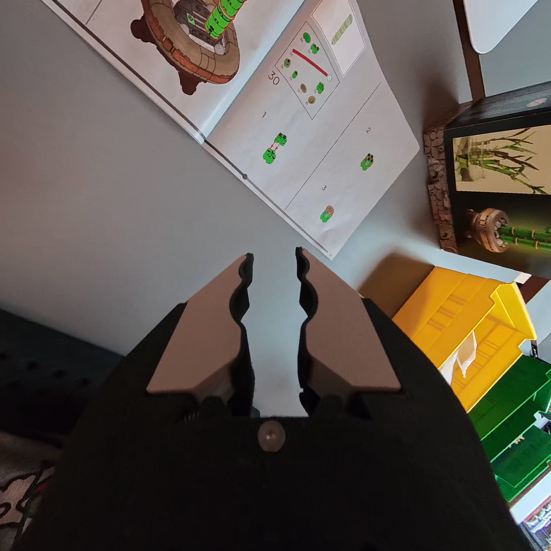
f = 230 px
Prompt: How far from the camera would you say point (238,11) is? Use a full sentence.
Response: In camera coordinates, point (238,11) has a depth of 17.0 cm.

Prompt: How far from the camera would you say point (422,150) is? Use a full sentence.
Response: In camera coordinates, point (422,150) has a depth of 29.0 cm.

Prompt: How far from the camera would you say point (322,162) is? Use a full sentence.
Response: In camera coordinates, point (322,162) has a depth of 24.9 cm.

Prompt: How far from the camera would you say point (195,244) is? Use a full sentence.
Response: In camera coordinates, point (195,244) has a depth of 23.4 cm.

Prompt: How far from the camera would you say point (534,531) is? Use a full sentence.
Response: In camera coordinates, point (534,531) has a depth of 249.0 cm.

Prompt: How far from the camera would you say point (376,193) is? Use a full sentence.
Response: In camera coordinates, point (376,193) has a depth of 28.9 cm.

